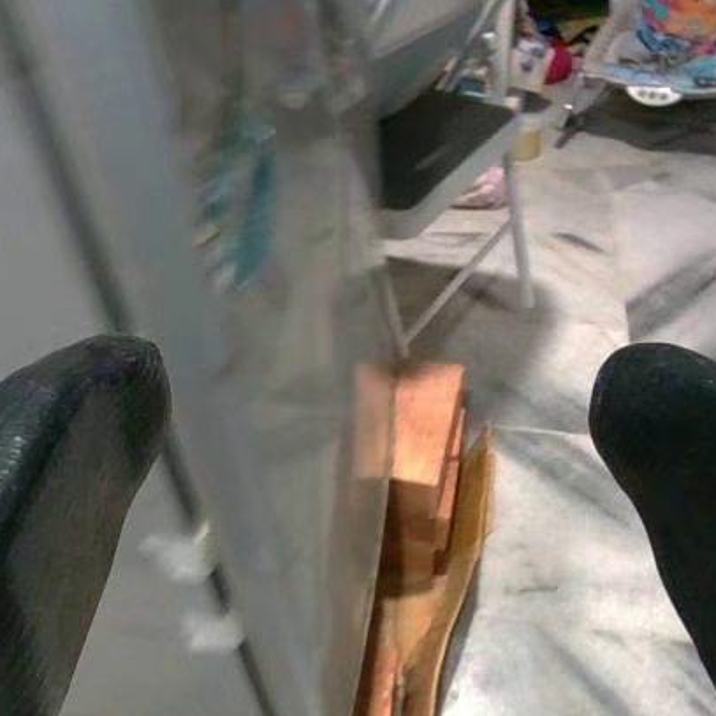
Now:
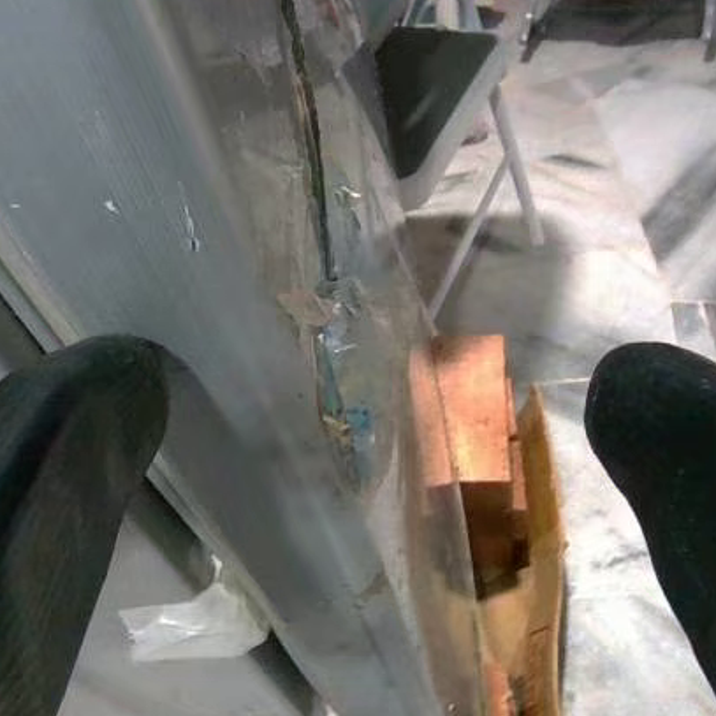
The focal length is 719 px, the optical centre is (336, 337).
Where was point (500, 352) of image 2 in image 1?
[457, 380]
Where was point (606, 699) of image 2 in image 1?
[486, 704]
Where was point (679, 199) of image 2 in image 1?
[666, 293]
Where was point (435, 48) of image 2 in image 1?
[458, 111]
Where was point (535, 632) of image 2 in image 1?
[433, 630]
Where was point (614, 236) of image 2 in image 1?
[598, 313]
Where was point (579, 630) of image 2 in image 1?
[477, 641]
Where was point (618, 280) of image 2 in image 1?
[591, 351]
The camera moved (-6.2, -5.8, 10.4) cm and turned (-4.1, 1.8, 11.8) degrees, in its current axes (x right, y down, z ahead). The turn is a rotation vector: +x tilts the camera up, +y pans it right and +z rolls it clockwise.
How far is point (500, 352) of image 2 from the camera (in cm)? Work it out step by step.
Match in image 1: (457, 380)
Lens distortion: small
With the camera's turn undone = (457, 380) rotated by (4.1, -1.8, -11.8) degrees = (435, 306)
Disparity in x = 435 - 500 = -65 px
Pixels from centre = 435 - 336 = 99 px
Depth = (focal length * move right - pixels from centre * move ahead) / disparity = (719 * (-6.2) - 99 * 10.4) / (-65) = (-4457.8 - 1029.6) / (-65) = -5487.4 / (-65) = 84.4 cm
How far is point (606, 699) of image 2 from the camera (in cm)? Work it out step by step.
Match in image 1: (486, 704)
Lens distortion: small
With the camera's turn undone = (486, 704) rotated by (4.1, -1.8, -11.8) degrees = (522, 605)
Disparity in y = 605 - 699 = -94 px
Pixels from centre = 605 - 337 = 268 px
Depth = (focal length * move down - pixels from centre * move ahead) / disparity = (719 * (-5.8) - 268 * 10.4) / (-94) = (-4170.2 - 2787.2) / (-94) = -6957.4 / (-94) = 74.0 cm
